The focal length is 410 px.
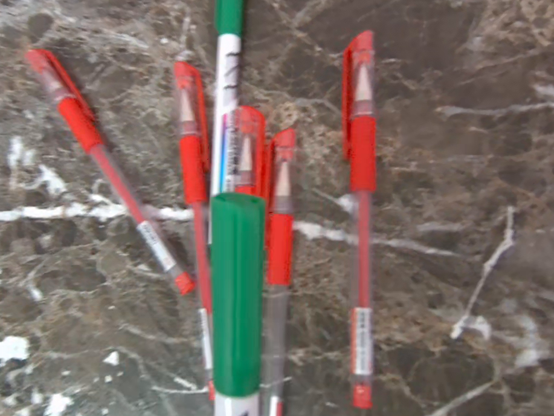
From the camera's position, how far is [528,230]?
17.7cm

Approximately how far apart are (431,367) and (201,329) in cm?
9.9

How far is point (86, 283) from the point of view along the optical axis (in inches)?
7.72

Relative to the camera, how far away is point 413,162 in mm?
186

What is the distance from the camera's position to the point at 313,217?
0.187 meters

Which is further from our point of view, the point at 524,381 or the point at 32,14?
the point at 32,14

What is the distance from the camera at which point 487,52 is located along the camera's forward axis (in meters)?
0.190

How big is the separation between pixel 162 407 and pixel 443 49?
0.198m

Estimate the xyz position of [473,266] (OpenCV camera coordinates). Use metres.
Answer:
(0.080, 0.023, 0.177)

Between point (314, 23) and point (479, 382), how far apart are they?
0.537ft

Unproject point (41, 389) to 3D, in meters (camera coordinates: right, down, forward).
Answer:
(-0.121, 0.087, 0.190)

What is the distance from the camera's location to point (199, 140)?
19.3 centimetres

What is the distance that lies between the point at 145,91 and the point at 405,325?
162 millimetres

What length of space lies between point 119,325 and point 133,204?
56 mm

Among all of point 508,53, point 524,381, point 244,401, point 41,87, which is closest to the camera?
point 244,401

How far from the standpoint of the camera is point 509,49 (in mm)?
189

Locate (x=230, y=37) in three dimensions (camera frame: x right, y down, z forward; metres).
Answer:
(-0.023, -0.074, 0.195)

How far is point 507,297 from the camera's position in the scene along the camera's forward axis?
0.174 meters

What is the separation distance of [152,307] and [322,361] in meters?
0.083

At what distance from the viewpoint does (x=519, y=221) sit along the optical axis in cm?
17.8

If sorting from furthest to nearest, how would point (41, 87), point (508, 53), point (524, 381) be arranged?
point (41, 87) → point (508, 53) → point (524, 381)

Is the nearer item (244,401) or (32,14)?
(244,401)

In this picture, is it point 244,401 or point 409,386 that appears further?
point 409,386
